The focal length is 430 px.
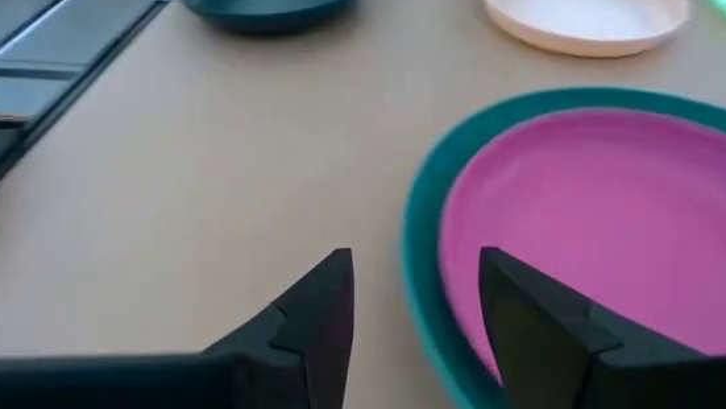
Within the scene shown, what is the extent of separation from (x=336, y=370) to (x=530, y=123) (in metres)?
0.21

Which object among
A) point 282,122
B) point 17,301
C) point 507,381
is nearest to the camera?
point 507,381

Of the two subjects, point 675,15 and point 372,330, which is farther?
point 675,15

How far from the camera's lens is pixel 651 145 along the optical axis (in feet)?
0.82

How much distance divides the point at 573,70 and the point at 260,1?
0.32 metres

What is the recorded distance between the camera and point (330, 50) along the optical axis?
39.0 centimetres

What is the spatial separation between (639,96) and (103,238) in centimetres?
34.0

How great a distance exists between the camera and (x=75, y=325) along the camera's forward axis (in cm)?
21.6

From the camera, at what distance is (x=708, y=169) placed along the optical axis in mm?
238

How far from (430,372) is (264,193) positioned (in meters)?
0.15

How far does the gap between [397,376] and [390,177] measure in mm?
129

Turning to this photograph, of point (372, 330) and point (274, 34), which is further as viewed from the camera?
point (274, 34)

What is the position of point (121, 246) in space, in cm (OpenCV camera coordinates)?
(-14.0, 2.4, 25.0)

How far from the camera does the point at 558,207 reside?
24.1cm

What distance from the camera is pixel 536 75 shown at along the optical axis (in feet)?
1.15

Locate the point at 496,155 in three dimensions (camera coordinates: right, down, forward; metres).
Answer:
(0.077, -0.028, 0.245)

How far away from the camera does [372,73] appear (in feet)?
1.19

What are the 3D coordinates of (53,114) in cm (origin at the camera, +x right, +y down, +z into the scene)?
(-24.5, -7.2, 34.2)

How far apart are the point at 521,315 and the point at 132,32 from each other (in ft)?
1.56

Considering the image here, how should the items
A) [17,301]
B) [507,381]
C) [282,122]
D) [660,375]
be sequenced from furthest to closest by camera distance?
1. [282,122]
2. [17,301]
3. [507,381]
4. [660,375]

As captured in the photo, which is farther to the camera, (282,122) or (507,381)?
(282,122)

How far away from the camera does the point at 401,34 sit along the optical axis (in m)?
0.40

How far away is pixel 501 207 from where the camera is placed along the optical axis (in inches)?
9.37
